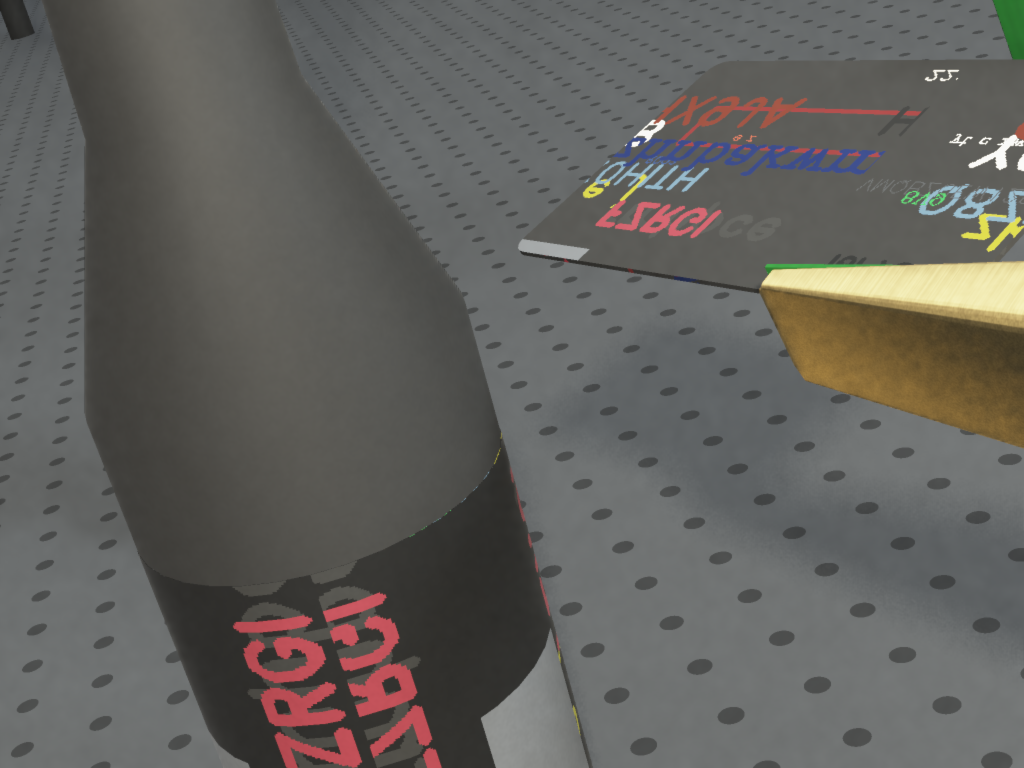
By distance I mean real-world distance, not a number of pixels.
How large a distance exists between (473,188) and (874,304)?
2.009 feet

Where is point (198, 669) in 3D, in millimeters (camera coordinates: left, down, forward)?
(48, 44, 233)

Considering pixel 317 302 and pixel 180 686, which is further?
pixel 180 686

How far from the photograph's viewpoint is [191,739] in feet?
1.28

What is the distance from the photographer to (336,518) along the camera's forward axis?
0.21 meters

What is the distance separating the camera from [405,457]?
0.707 feet

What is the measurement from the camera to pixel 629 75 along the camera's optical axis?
35.78 inches

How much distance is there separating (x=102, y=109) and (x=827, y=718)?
21.5cm

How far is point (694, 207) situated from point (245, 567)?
0.09 metres

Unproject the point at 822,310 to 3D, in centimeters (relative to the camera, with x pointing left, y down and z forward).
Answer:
(-3.7, -0.9, 18.1)

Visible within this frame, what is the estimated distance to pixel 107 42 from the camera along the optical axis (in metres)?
0.20

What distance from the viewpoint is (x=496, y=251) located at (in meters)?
0.68

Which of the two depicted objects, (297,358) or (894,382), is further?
(297,358)

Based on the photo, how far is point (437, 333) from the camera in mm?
219

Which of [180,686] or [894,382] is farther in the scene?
[180,686]

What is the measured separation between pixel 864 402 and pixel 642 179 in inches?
9.58

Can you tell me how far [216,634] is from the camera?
0.22m

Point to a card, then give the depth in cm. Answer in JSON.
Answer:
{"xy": [807, 173], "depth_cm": 22.1}
